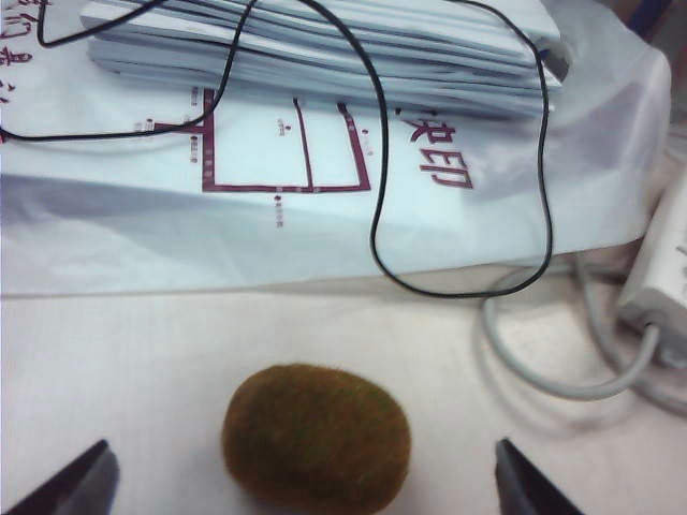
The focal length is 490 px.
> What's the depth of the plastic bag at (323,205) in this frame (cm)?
27.2 centimeters from the camera.
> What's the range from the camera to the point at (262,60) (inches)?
Close to 12.0 inches.
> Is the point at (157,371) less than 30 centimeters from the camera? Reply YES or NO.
YES.
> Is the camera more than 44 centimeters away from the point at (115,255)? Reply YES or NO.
NO.
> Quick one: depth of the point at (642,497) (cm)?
The depth is 22.6 centimeters.
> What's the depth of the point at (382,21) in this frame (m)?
Its depth is about 0.311 meters.
